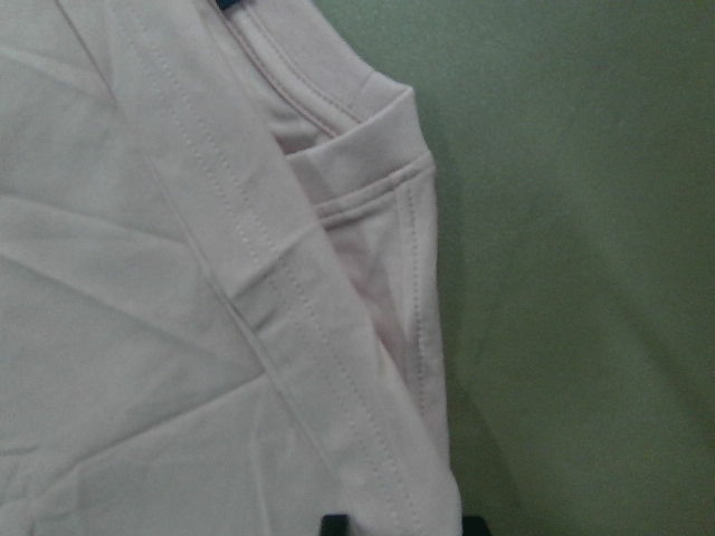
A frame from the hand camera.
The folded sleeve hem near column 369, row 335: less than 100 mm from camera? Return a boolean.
false
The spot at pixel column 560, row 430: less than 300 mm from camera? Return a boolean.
true
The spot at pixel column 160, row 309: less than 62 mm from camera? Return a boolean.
false
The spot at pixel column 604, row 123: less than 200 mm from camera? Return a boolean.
true
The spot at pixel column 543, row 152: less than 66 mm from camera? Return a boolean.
false
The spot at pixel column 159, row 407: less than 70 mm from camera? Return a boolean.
false
